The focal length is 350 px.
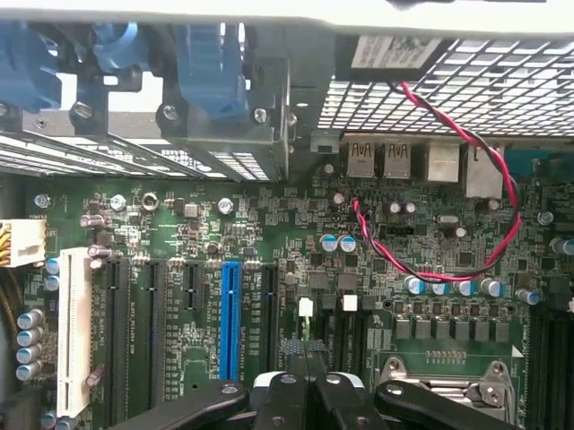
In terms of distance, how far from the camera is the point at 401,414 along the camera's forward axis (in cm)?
8.6

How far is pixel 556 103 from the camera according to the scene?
0.354ft

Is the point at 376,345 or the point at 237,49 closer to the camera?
the point at 237,49

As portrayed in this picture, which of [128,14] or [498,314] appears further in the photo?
[498,314]

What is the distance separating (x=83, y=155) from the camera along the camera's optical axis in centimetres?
11.9

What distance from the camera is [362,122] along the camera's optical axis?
0.140m

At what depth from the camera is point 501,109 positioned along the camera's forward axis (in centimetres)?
11.6

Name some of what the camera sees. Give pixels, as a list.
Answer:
- red-black wire (439, 276)

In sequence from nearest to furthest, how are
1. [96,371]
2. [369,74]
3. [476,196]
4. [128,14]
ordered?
[128,14] → [369,74] → [476,196] → [96,371]

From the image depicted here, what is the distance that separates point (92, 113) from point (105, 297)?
0.137 meters

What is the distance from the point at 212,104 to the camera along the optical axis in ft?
0.242

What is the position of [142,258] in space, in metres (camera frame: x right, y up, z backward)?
(-0.078, -0.021, -0.190)

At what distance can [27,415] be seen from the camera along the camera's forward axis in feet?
0.591

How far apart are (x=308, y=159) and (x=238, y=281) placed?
0.237ft

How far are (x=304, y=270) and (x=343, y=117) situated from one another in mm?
87

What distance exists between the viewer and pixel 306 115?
0.129 metres

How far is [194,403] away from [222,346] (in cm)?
10.5

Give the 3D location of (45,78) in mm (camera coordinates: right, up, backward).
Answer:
(-51, 30, -73)
